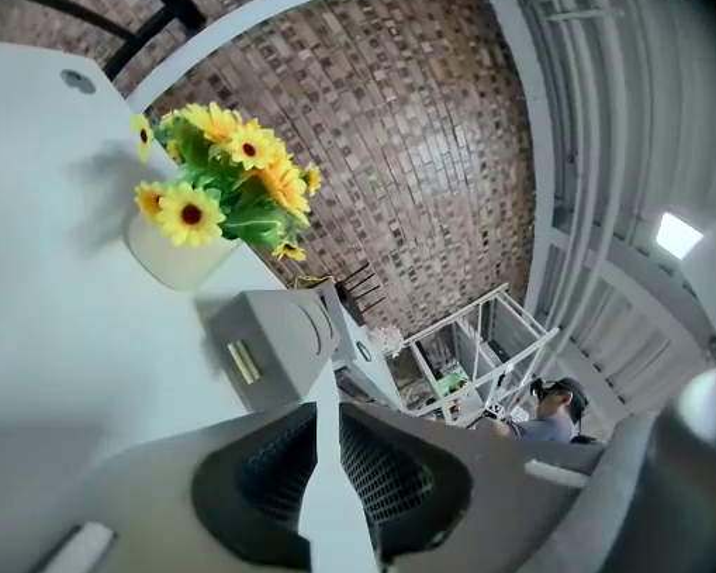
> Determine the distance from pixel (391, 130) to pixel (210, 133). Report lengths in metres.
about 1.024 m
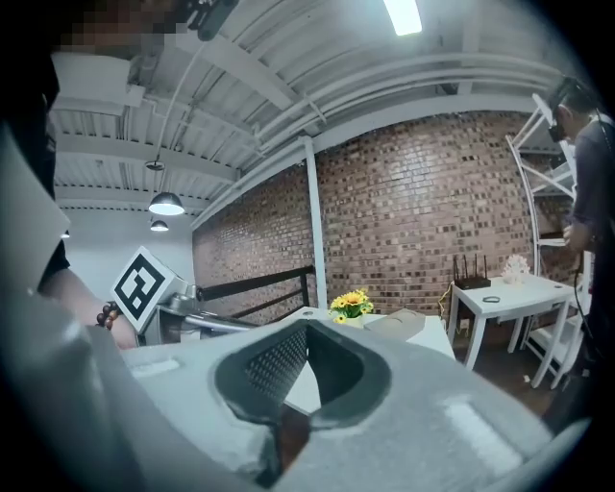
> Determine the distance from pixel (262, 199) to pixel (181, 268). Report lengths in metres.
about 4.325 m
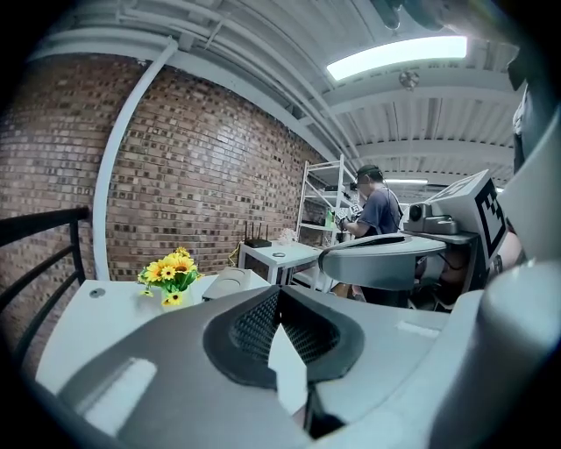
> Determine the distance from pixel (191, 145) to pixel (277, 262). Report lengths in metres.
about 1.212 m
